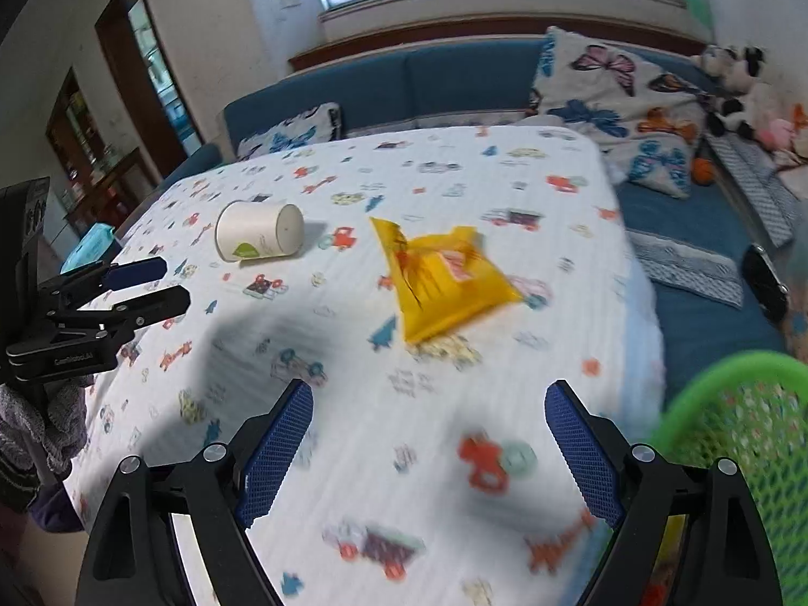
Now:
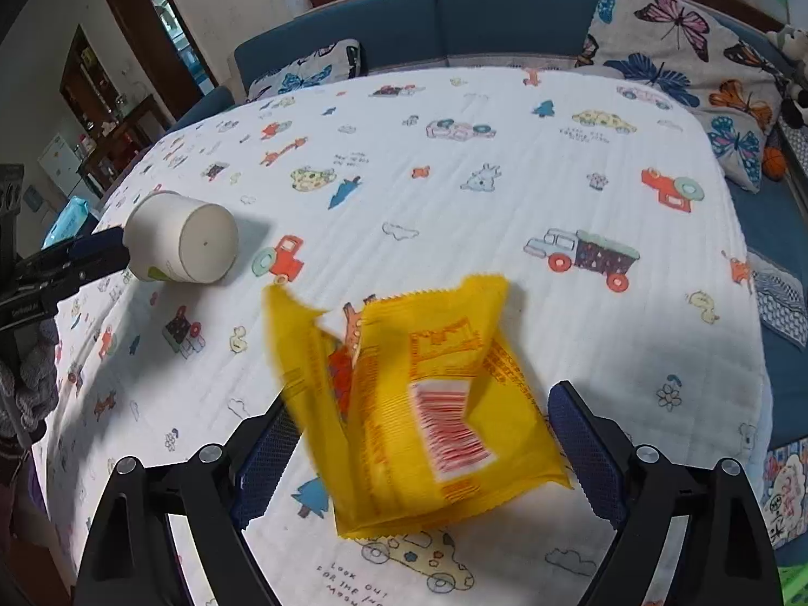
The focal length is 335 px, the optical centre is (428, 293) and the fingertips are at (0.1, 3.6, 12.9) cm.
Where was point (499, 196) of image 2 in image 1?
[466, 197]
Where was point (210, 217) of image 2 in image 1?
[290, 212]
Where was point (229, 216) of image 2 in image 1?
[300, 214]
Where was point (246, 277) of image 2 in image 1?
[314, 251]
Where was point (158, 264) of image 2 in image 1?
[250, 240]
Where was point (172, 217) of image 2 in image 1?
[265, 211]
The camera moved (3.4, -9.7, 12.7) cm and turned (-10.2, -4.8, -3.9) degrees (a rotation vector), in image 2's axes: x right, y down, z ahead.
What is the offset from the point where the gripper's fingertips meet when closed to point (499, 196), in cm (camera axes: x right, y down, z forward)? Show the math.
Match in image 1: (466, 197)
Lens distortion: small
Without the rotation = (466, 197) rotated by (10.2, 4.8, 3.9) degrees = (508, 130)
Disparity in y = 130 − 196 = -66 px
Pixels from centre = 130 − 293 = -163 px
Depth = (focal length × move down − pixels from centre × move ahead) / disparity = (335 × (-9.7) − (-163) × 12.7) / (-66) = (-3249.5 − (-2070.1)) / (-66) = -1179.4 / (-66) = 17.9 cm
Right of the camera ≈ 4.0 cm
Down from the camera ≈ -5.5 cm
From the fingertips = (right, down, depth) − fingertips = (4.0, -5.5, 17.9) − (0.1, 3.6, 12.9) = (3.9, -9.1, 5.0) cm
Between the fingers? no
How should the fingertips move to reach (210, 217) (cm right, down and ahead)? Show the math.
Match in image 1: (290, 212)
Lens distortion: too large to triangulate
Estimated depth ≈ 17.6 cm
Right of the camera ≈ -13.9 cm
Down from the camera ≈ -4.9 cm
From the fingertips = (right, down, depth) − fingertips = (-13.9, -4.9, 17.6) − (0.1, 3.6, 12.9) = (-14.0, -8.5, 4.7) cm
Between the fingers? no
